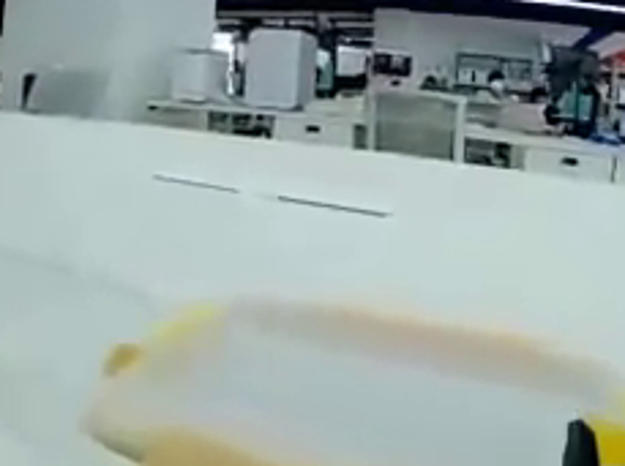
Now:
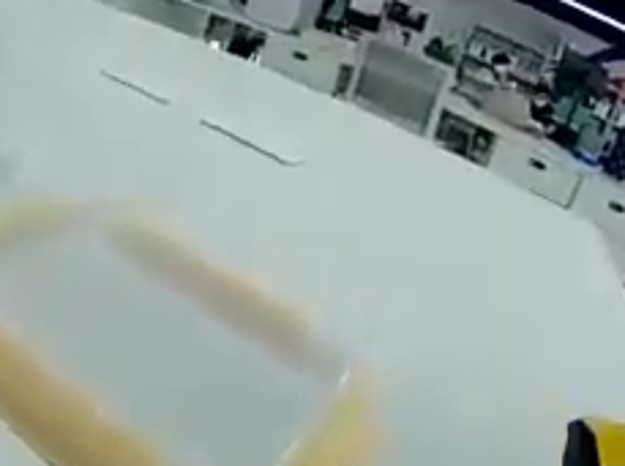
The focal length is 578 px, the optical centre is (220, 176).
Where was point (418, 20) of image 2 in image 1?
[403, 65]
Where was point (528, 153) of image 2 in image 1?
[557, 154]
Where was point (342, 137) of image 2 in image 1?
[415, 179]
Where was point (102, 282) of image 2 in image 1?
[311, 372]
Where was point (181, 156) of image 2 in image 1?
[288, 235]
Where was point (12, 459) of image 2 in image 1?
out of view
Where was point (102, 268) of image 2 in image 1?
[300, 358]
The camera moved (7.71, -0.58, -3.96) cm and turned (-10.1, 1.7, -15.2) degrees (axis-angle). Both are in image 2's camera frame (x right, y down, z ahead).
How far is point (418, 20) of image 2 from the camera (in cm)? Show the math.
Match in image 1: (403, 65)
Lens distortion: too large to triangulate
Estimated depth ≈ 523.7 cm
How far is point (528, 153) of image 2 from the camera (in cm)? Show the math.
Match in image 1: (557, 154)
Lens distortion: too large to triangulate
Estimated depth ≈ 213.4 cm
